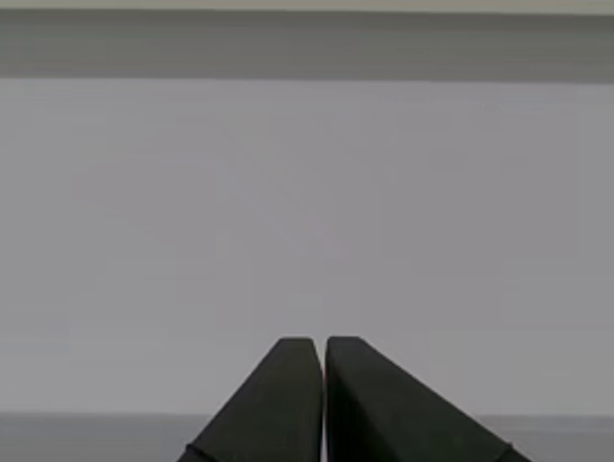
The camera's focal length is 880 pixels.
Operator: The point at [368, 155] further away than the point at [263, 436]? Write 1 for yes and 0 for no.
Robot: 1
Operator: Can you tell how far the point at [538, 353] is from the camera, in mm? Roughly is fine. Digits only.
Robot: 619
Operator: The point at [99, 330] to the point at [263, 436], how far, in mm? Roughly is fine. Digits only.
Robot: 533
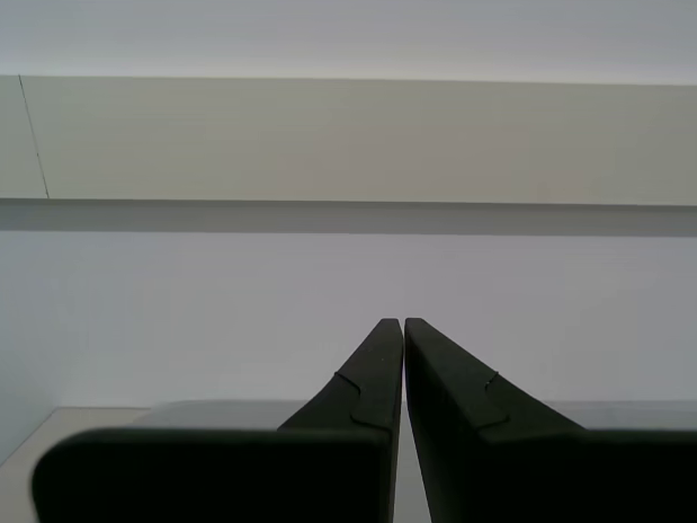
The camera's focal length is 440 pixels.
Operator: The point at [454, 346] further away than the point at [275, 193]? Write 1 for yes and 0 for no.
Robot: 0
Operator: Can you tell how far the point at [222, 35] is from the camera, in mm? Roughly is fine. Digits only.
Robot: 437
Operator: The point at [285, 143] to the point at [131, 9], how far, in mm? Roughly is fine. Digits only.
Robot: 195
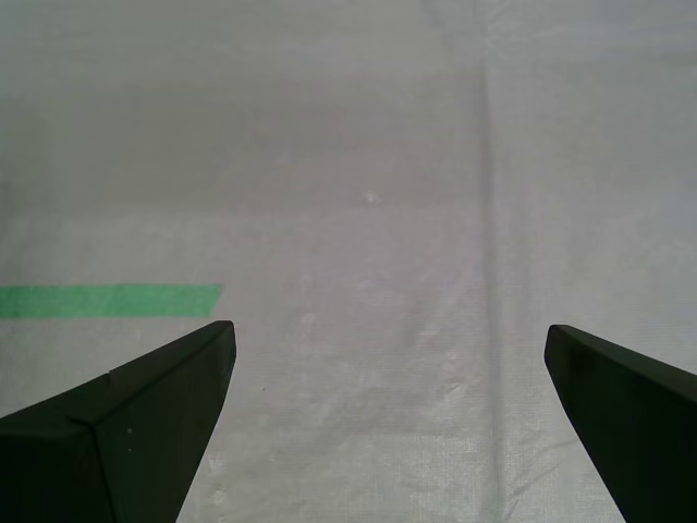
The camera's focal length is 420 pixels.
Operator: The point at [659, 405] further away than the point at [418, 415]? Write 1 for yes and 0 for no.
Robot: 0
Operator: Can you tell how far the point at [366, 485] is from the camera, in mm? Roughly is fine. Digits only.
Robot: 240
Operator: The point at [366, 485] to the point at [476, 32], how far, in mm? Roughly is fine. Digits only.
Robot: 285
